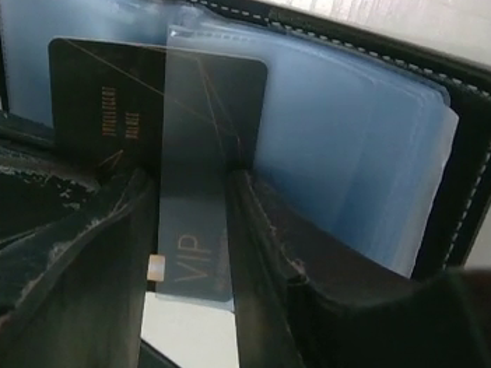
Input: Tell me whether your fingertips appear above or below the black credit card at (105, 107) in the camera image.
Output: The fingertips appear below the black credit card at (105, 107) in the camera image.
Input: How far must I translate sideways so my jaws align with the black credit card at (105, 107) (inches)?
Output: About 0.9 inches to the left, I think.
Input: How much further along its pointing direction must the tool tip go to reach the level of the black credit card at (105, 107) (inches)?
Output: Still 0.5 inches.
